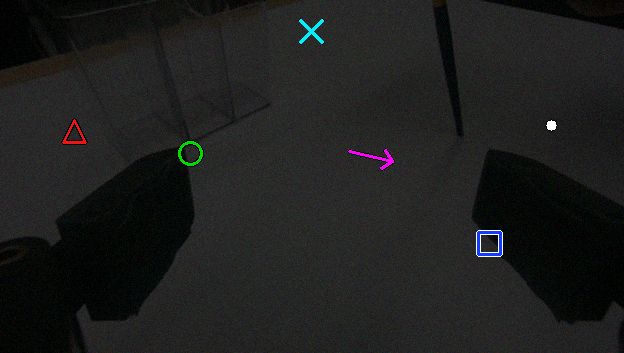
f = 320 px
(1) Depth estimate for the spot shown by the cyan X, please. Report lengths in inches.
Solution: It's roughly 16.5 in from the lens.
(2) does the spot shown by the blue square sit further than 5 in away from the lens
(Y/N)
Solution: Y.
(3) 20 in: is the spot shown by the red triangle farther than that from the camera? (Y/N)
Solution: N.
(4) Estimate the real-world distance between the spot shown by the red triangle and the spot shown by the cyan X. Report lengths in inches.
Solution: Looks like 11.6 in.
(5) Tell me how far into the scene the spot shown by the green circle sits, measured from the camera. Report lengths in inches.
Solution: I'd estimate 9.3 in.
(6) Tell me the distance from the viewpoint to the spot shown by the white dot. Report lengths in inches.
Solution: I'd estimate 10.8 in.
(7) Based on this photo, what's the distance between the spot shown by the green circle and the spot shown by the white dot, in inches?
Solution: Roughly 11.8 in.
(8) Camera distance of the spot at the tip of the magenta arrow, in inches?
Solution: About 9.3 in from the camera.
